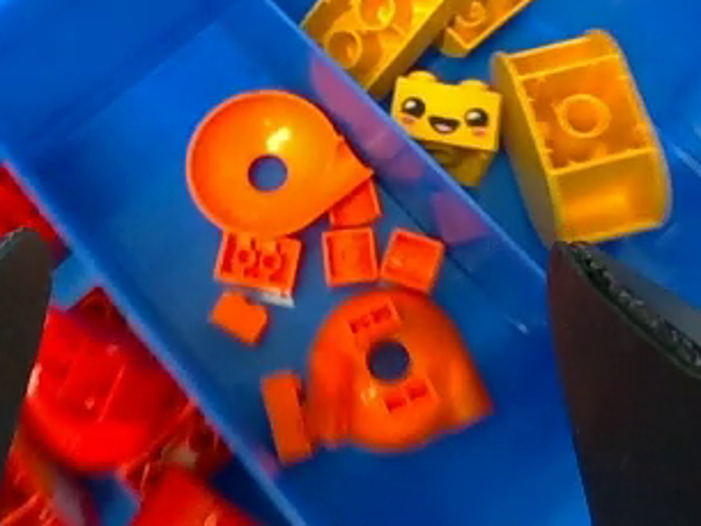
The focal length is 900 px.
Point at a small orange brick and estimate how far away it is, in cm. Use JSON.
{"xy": [350, 253], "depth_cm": 28.0}
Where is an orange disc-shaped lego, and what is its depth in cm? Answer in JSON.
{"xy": [270, 161], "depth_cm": 29.0}
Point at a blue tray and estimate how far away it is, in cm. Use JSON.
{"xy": [74, 70], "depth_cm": 27.6}
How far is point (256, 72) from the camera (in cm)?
30.9
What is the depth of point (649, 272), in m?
0.28
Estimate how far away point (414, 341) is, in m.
0.26
